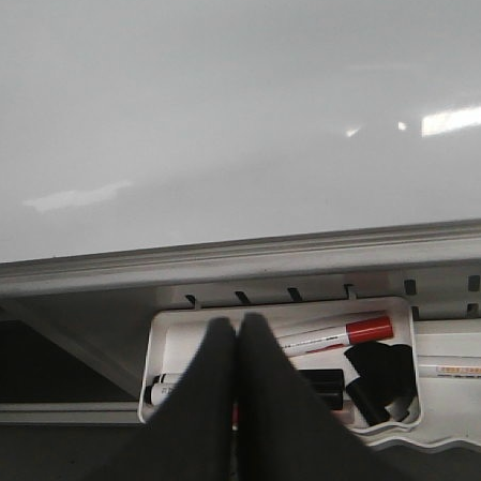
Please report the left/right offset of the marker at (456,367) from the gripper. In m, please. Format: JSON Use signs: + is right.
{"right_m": 0.147}
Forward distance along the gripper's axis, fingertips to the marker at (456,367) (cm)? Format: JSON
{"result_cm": 19.7}
